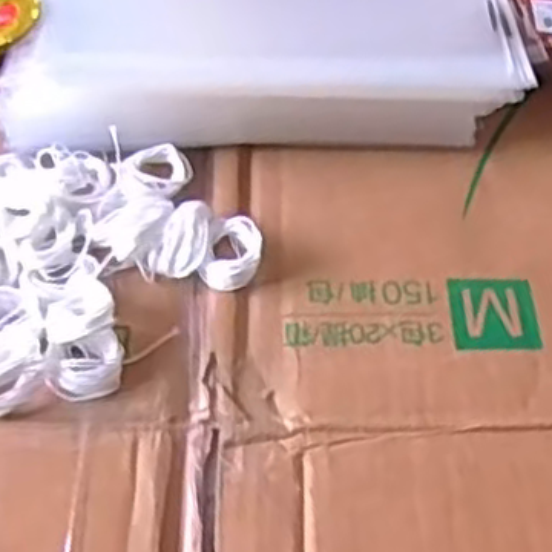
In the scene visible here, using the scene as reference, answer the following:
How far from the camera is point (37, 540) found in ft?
1.10

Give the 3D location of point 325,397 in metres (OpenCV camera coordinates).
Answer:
(0.018, 0.044, 0.363)

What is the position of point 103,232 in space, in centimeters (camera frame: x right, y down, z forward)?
(-6.8, -1.8, 39.7)

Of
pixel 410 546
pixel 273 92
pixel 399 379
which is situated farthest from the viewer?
pixel 273 92

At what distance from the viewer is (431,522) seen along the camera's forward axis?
338 mm

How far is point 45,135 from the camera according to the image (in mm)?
418

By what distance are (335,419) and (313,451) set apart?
0.01 metres

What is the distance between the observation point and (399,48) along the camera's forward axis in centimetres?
43.3

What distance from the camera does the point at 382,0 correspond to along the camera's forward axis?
1.498ft

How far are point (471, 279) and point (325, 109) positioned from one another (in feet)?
0.32

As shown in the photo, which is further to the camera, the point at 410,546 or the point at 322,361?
the point at 322,361

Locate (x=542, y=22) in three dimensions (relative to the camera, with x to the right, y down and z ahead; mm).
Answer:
(123, -117, 447)

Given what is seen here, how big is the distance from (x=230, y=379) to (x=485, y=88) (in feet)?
0.55

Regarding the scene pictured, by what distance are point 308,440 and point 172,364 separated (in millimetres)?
60

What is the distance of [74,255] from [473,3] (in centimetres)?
21.6

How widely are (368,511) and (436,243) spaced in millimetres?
119

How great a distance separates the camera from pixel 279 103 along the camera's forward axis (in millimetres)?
424

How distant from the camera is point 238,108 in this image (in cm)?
42.5

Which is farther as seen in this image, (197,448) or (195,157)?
(195,157)

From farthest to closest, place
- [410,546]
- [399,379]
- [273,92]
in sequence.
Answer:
[273,92]
[399,379]
[410,546]

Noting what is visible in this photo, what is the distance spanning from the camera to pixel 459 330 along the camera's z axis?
1.250ft

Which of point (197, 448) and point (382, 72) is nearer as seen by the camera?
point (197, 448)

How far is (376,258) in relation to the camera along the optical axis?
1.315 feet
